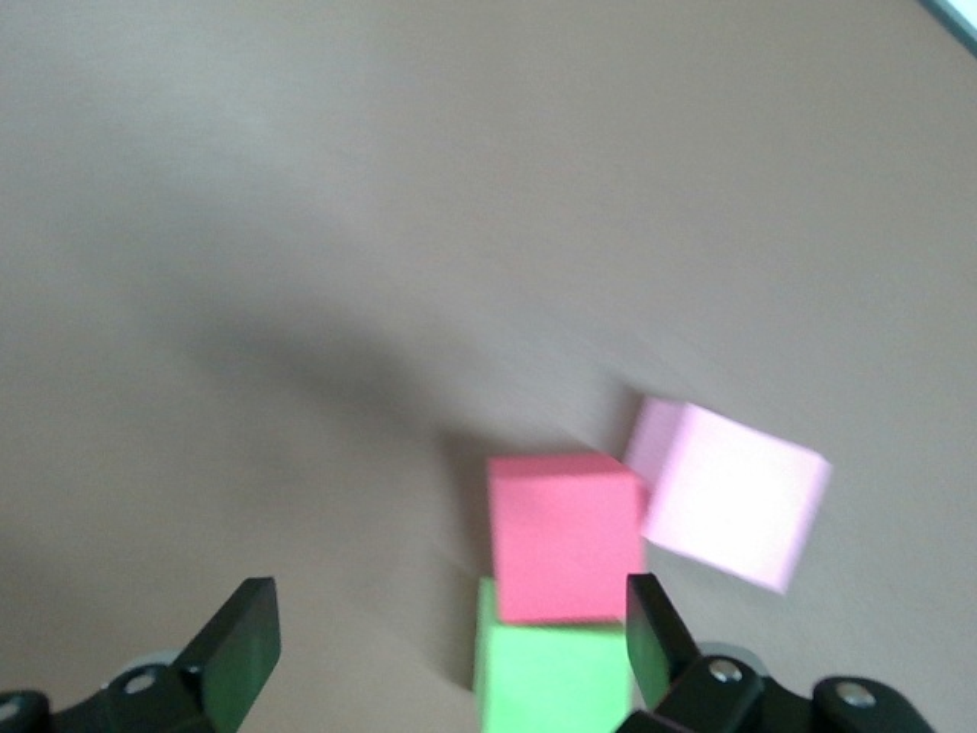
Query: From the fingertips, how would one move along the gripper's axes to arrive at the green cube at (553,674) (inches)? Answer in a sentence.
Result: That's 1.4 in right, 2.8 in down and 2.5 in forward.
